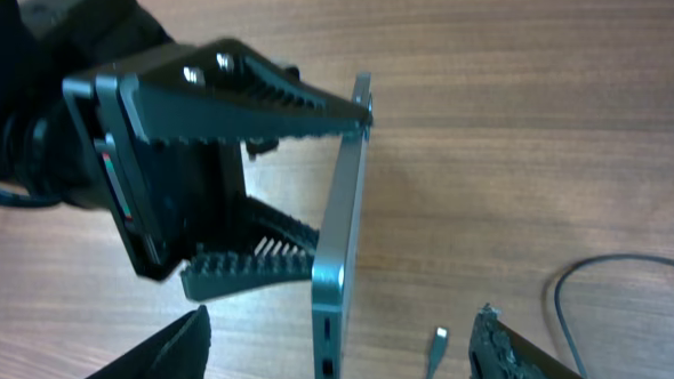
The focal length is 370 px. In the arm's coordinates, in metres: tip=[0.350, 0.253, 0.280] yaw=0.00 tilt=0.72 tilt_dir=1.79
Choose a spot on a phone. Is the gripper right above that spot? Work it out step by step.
Phone: pixel (343, 207)
Going straight down, the gripper lands at: (339, 330)
Error right in the image: about 0.001 m
Error up in the image: about 0.032 m
Image right, in the arm's axes = (cos(yaw), sin(yaw)) = (cos(0.00), sin(0.00)) = (1.000, 0.000)
Image up, in the arm's axes = (-sin(yaw), cos(yaw)) = (0.000, 1.000)
Move = error right * image right + error up * image up = 0.001 * (1.000, 0.000) + 0.032 * (0.000, 1.000) = (0.001, 0.032) m
Target = tip + move = (0.350, 0.253) + (0.001, 0.032) = (0.351, 0.285) m
Distance to move = sqrt(0.001^2 + 0.032^2) = 0.032 m
Lined up (within 0.02 m)? 0.032 >= 0.02, so no
